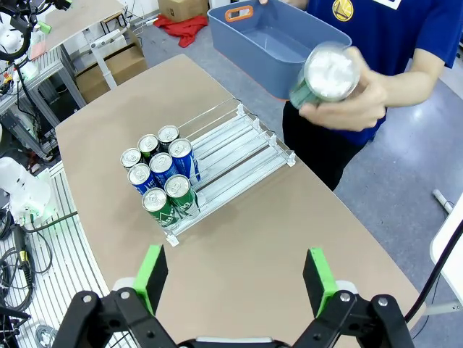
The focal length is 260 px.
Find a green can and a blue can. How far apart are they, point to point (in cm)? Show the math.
Green can: at (179, 190), depth ≈ 50.5 cm
Blue can: at (140, 177), depth ≈ 52.3 cm
Gap in the image plane ≈ 9.1 cm
Depth gap = 52.3 - 50.5 = 1.8 cm
Straight-line distance = sqrt(gap in the image plane^2 + depth gap^2) = sqrt(9.1^2 + 1.8^2) = 9.3 cm
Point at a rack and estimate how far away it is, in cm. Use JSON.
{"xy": [236, 152], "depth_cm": 70.1}
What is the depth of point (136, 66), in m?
1.86
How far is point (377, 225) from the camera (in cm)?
148.7
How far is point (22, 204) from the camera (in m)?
0.73
